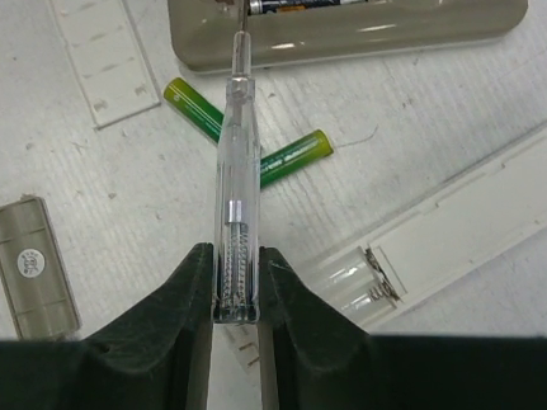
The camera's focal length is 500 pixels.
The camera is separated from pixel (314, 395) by 48 millimeters.
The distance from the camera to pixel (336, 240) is 195 millimeters.
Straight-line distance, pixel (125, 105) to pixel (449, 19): 126 millimeters.
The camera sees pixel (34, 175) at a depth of 193 millimeters.
